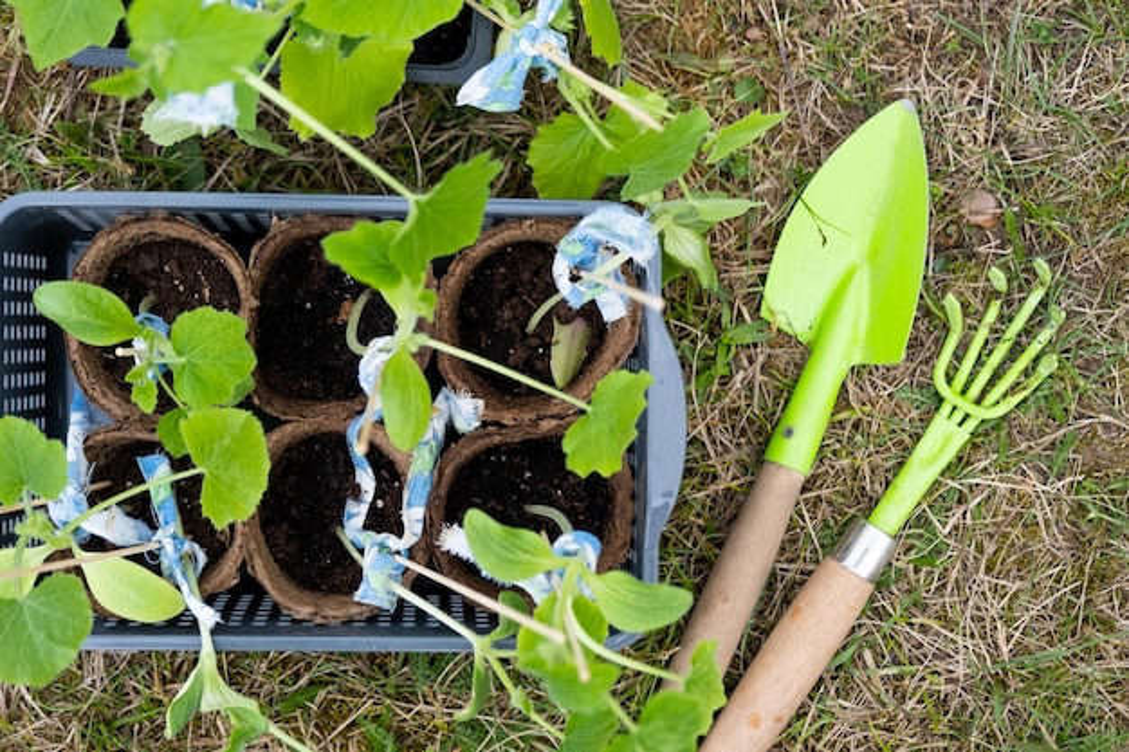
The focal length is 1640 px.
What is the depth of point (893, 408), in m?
0.75
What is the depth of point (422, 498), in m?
0.63
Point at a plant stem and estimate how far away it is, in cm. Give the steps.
Location: (327, 134)
Edge pixels: (240, 71), (415, 199)
Apparent size = √((415 − 240)² + (199 − 71)²) = 217 px
Real size ≈ 6.7 cm
Distance = focal length × real size / apparent size = 1640 × 6.7 / 217 = 50.6 cm
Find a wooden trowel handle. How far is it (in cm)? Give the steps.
Location: (742, 567)
Edge pixels: (684, 673), (789, 467)
Apparent size = √((789 − 684)² + (673 − 467)²) = 231 px
Real size ≈ 10.1 cm
Distance = focal length × real size / apparent size = 1640 × 10.1 / 231 = 71.7 cm
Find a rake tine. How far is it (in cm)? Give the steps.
Location: (1010, 332)
Edge pixels: (971, 399), (1048, 267)
Apparent size = √((1048 − 971)² + (399 − 267)²) = 153 px
Real size ≈ 6.9 cm
Distance = focal length × real size / apparent size = 1640 × 6.9 / 153 = 74.0 cm
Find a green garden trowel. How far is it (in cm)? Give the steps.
Location: (839, 327)
Edge pixels: (688, 668), (904, 100)
Apparent size = √((904 − 688)² + (668 − 100)²) = 608 px
Real size ≈ 26.9 cm
Distance = focal length × real size / apparent size = 1640 × 26.9 / 608 = 72.6 cm
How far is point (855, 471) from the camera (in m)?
0.75
